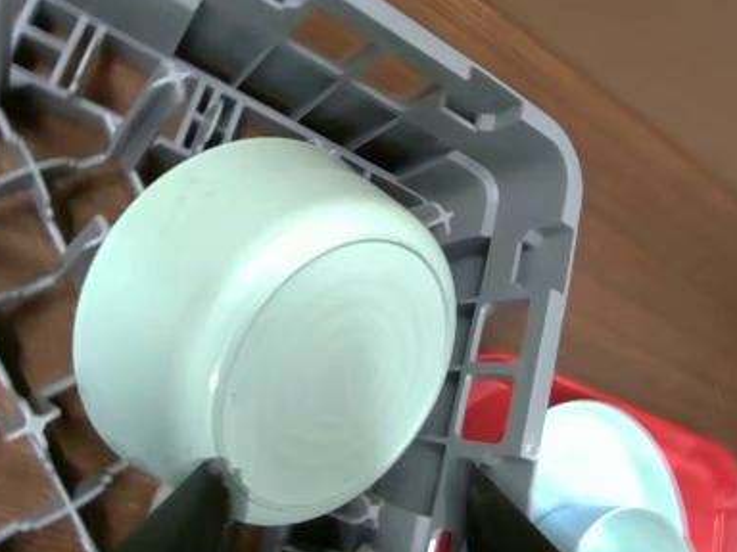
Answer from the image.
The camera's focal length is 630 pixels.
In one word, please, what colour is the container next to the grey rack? Red.
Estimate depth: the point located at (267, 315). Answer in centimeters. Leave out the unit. 15
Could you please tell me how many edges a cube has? Twelve edges.
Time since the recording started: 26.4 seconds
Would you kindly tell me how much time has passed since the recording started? 26.4 seconds have passed since the recording started.
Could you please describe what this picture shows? A pale, rounded dish lies tipped on its side in a grey plastic rack on a brown wood-look surface, with a red container holding other pale dishes beside it.
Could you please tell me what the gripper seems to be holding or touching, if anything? The dark, blurry gripper tips are at the bottom edge, with one right by the pale dish in the rack, but it isn't clear whether it is touching it.
